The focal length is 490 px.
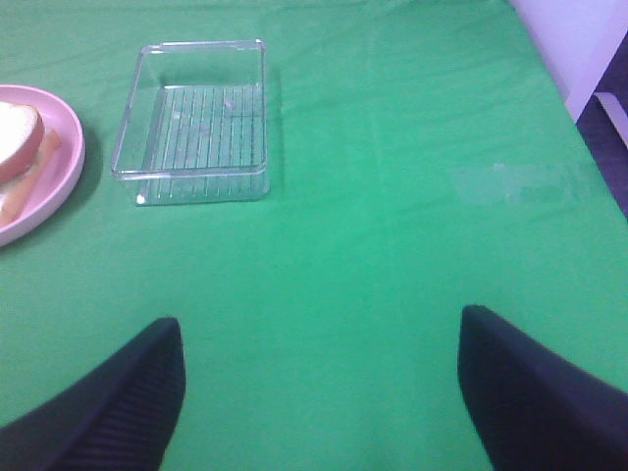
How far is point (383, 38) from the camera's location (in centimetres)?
61.6

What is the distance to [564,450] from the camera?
0.249ft

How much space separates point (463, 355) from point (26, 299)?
0.381m

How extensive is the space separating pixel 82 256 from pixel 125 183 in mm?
70

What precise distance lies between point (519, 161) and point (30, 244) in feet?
1.502

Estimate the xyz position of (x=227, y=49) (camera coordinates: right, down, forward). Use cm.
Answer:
(-9.6, -18.6, 54.4)

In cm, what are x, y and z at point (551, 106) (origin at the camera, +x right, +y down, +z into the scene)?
(26.0, -12.2, 54.0)

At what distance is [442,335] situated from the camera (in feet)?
1.235

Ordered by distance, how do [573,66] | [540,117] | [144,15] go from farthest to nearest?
1. [144,15]
2. [573,66]
3. [540,117]

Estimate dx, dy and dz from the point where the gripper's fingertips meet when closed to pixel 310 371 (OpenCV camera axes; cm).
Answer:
(-0.3, 8.0, 23.8)

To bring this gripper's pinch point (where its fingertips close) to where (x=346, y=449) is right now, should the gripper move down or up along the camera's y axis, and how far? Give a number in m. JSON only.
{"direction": "down", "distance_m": 0.122}

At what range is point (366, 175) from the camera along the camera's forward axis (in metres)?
0.477

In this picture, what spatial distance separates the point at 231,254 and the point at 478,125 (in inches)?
11.63

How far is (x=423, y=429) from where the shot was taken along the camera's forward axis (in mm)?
335

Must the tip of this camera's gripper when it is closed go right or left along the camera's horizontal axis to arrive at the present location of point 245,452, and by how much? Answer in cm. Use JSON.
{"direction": "left", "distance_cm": 4.5}

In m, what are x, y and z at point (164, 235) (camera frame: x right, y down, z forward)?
(-0.131, 0.016, 0.431)

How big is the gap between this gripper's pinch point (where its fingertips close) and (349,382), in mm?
250

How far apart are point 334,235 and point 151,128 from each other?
0.759 feet

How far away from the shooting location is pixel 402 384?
1.159 feet

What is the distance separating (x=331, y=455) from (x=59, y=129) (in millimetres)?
402

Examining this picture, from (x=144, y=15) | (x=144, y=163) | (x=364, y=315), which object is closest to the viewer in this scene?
(x=364, y=315)

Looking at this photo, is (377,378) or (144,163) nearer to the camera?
(377,378)

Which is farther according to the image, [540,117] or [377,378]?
[540,117]

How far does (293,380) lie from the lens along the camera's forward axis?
1.163 feet

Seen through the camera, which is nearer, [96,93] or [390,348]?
[390,348]

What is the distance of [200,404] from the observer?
343 mm

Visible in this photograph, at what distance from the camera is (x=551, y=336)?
377 mm
